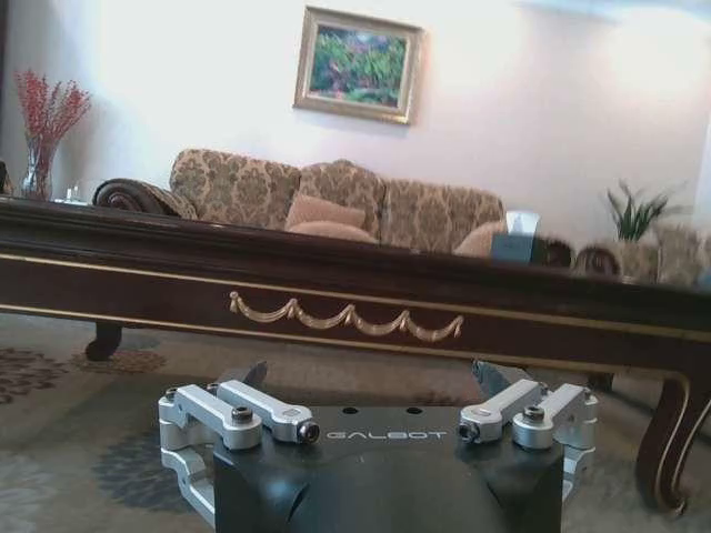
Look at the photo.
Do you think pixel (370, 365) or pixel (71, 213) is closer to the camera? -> Pixel (71, 213).
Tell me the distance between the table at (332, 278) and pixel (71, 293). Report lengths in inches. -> Approximately 19.0in.
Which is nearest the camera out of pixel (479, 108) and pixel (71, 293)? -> Pixel (71, 293).
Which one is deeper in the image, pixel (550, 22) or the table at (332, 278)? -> Pixel (550, 22).
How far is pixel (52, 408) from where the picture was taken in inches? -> Approximately 43.2in.
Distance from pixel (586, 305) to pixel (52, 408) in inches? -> Approximately 50.8in.
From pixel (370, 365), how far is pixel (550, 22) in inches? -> Approximately 110.2in.
